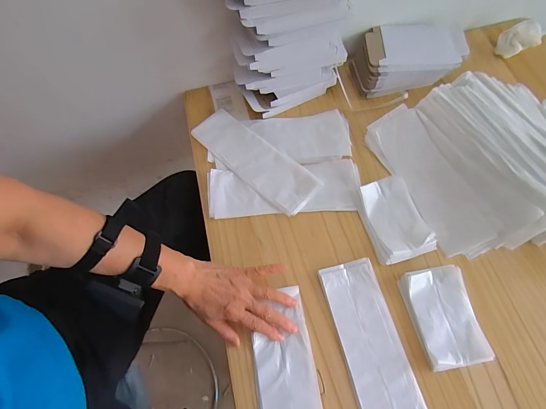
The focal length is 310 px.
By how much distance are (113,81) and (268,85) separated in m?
0.30

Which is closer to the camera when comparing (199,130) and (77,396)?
(77,396)

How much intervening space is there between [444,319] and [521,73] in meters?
0.52

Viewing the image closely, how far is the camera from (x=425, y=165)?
1.711 feet

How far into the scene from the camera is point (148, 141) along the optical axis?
0.74 metres

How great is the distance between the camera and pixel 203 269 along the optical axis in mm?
431

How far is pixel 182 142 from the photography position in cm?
76.3

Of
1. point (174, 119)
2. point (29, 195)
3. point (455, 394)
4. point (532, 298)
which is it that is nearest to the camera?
point (29, 195)

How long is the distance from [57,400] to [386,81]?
0.67 m

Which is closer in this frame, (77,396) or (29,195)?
(29,195)

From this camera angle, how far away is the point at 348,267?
47.4cm

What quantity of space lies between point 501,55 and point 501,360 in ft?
1.82

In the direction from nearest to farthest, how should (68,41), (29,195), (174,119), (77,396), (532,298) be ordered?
(29,195), (77,396), (532,298), (68,41), (174,119)

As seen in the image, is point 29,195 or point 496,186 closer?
point 29,195

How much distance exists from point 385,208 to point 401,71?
0.870ft

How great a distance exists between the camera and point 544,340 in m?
0.44

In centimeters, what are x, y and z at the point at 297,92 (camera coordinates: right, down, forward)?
(4.6, -20.9, 58.0)

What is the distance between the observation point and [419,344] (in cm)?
43.6

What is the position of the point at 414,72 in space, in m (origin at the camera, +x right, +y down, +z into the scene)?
(0.261, -0.244, 0.576)

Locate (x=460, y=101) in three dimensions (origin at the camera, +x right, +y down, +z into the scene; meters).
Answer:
(0.307, -0.168, 0.513)

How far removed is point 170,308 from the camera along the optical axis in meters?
0.93

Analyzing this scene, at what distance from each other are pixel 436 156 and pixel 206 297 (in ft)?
1.39

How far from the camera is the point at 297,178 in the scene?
0.53m
